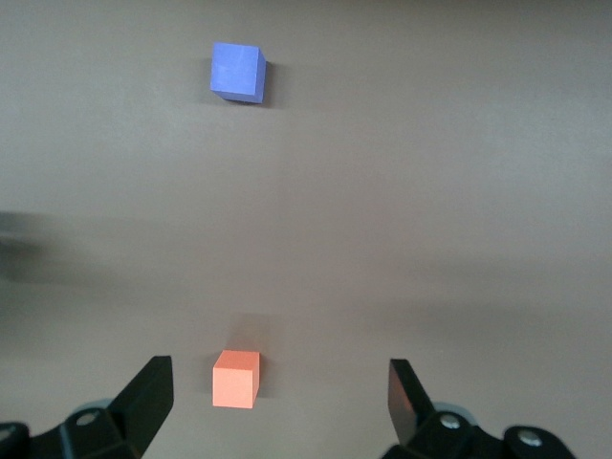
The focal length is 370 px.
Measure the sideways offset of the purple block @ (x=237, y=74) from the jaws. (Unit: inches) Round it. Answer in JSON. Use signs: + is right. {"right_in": -3}
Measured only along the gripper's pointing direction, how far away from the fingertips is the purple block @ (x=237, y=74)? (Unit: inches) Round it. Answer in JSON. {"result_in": 14}
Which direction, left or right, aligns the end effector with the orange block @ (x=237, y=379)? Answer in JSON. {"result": "left"}
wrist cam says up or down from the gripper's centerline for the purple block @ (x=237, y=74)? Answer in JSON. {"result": "up"}
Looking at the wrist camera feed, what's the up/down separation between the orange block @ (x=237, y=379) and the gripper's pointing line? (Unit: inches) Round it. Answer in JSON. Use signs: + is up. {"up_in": -8}
